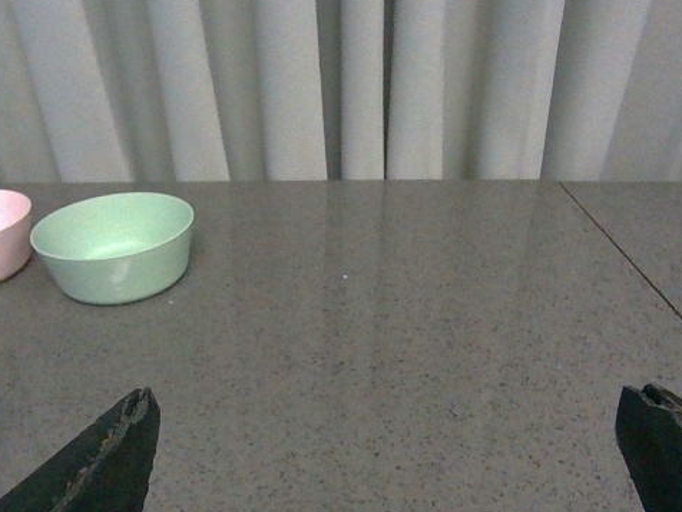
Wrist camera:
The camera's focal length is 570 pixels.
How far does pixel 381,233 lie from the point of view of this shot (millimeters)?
approx. 517 mm
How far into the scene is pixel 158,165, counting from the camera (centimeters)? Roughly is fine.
approx. 65 cm
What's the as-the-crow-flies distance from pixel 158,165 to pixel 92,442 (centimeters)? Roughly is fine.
approx. 61 cm
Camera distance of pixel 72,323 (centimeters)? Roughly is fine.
approx. 39 cm
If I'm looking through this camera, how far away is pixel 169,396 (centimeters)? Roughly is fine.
approx. 32 cm
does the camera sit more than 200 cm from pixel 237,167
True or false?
false
